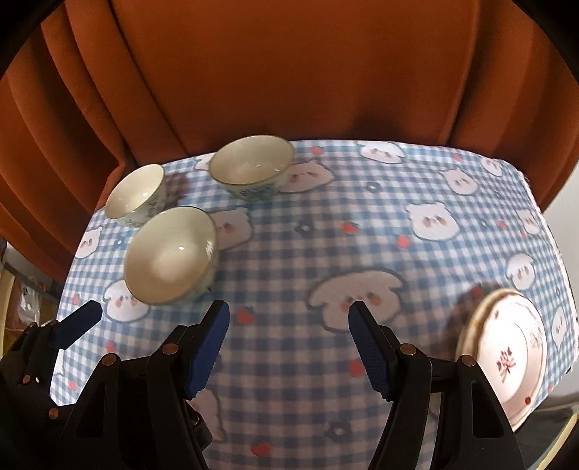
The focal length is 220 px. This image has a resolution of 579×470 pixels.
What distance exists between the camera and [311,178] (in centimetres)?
36.6

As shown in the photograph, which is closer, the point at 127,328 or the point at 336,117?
the point at 127,328

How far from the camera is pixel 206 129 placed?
1.279 feet

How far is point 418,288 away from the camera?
0.252 m

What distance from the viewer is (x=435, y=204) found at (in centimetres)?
32.3

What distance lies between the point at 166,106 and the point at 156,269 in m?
0.313

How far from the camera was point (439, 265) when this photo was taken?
0.265 metres

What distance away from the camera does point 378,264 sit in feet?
0.903

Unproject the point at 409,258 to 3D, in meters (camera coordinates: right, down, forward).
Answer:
(0.168, 0.014, 0.275)

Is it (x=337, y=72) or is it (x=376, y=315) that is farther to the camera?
(x=337, y=72)

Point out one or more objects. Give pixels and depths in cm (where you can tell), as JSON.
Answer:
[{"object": "blue-and-white checked cloth", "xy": [290, 253], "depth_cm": 29.4}, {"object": "white plate", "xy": [507, 358]}]

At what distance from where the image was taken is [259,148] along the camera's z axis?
336 millimetres

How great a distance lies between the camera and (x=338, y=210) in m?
0.327

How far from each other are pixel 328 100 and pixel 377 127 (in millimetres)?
124

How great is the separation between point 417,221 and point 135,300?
0.450 meters

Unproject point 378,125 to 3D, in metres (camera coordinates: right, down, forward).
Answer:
(0.188, -0.255, 0.386)

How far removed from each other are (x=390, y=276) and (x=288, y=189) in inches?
8.19

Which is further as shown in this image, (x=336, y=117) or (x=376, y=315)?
(x=336, y=117)
